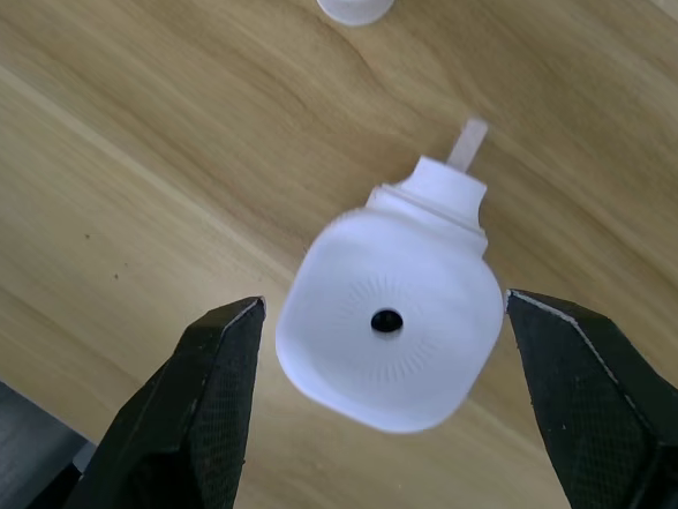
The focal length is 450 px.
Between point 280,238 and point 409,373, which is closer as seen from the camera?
point 409,373

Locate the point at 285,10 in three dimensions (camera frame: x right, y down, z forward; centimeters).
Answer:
(-1.6, -7.4, 13.7)

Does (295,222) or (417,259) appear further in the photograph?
(295,222)

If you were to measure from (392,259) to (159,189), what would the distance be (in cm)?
8.7

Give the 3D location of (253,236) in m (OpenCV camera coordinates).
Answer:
(-0.028, -0.006, 0.148)

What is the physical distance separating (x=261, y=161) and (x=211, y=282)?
1.71 inches

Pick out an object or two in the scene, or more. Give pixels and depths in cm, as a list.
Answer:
- wooden counter (155,170): 14.8 cm
- mosquito repellent heater (385,321): 10.6 cm

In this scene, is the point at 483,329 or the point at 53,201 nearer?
the point at 483,329

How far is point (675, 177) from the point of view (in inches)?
5.30

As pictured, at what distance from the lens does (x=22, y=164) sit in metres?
0.15

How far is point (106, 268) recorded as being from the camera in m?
0.15

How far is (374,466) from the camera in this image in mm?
158

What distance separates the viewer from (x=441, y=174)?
0.12m

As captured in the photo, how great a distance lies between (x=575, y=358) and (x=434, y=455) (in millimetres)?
99

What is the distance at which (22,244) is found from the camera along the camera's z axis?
0.509 ft

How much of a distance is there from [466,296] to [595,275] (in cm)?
6.7

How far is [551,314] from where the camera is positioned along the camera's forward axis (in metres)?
0.08

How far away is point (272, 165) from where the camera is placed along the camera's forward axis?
0.14m
